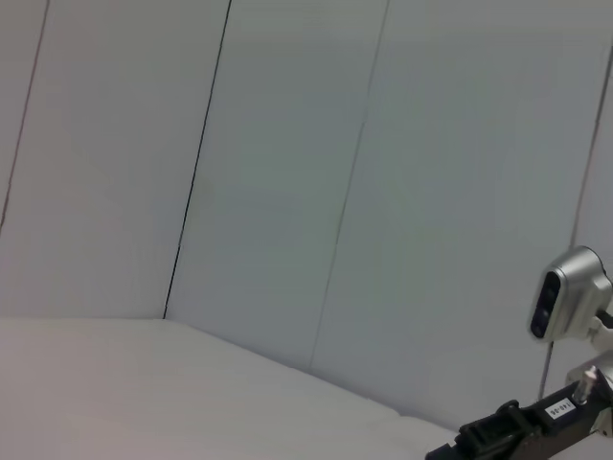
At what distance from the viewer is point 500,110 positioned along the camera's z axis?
928 mm

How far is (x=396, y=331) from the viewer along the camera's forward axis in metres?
0.98

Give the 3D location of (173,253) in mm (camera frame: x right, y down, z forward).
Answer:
(-276, 42, 1275)

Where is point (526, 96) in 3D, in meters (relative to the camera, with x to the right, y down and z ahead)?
(0.348, -0.212, 0.907)

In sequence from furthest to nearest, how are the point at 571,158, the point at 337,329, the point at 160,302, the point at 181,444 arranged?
the point at 160,302 > the point at 337,329 > the point at 571,158 > the point at 181,444

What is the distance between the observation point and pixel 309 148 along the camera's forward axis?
113.1 centimetres

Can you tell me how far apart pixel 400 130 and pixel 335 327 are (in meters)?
0.37

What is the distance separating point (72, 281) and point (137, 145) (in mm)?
288

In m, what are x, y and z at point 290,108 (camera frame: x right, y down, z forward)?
(-0.019, -0.251, 1.169)

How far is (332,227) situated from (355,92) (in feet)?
0.84

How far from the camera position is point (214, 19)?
4.125 feet

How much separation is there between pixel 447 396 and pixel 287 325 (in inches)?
12.95

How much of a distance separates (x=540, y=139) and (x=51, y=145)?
79.4 centimetres

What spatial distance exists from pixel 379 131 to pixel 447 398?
0.47 m

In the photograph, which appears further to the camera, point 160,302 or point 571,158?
point 160,302

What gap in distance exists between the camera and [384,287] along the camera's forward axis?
3.285 ft

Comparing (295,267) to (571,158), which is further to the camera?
(295,267)

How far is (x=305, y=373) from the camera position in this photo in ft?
3.51

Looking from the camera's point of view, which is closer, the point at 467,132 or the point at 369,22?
the point at 467,132

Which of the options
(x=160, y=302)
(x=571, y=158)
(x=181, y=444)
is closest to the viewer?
(x=181, y=444)

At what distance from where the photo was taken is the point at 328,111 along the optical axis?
1.12m

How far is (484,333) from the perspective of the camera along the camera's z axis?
2.920 ft

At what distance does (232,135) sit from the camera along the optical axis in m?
1.24
